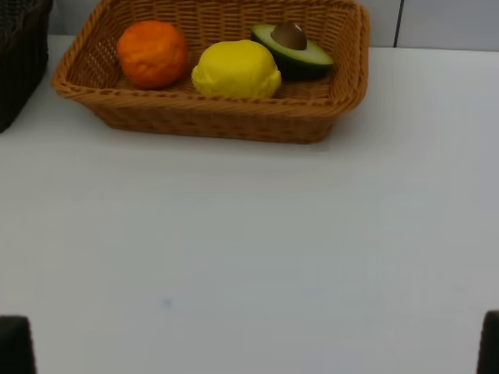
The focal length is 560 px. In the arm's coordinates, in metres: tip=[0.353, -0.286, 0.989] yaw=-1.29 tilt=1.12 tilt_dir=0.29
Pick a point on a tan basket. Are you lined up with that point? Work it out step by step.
Tan basket: pixel (215, 120)
Spot straight below the gripper: below the image
Offset right in the image ≈ -0.032 m
Offset up in the image ≈ 0.355 m
Image right, in the arm's axes = (cos(yaw), sin(yaw)) = (cos(-1.29), sin(-1.29)) = (0.277, -0.961)
Image up, in the arm's axes = (-sin(yaw), cos(yaw)) = (0.961, 0.277)
Move = offset right × image right + offset up × image up = -0.032 × (0.277, -0.961) + 0.355 × (0.961, 0.277) = (0.332, 0.129) m
Goal = tip + move = (0.353, -0.286) + (0.332, 0.129) = (0.685, -0.157) m
Distance to move = √(0.332² + 0.129²) = 0.356 m
Lined up (within 0.02 m)? 0.356 ≥ 0.02, so no
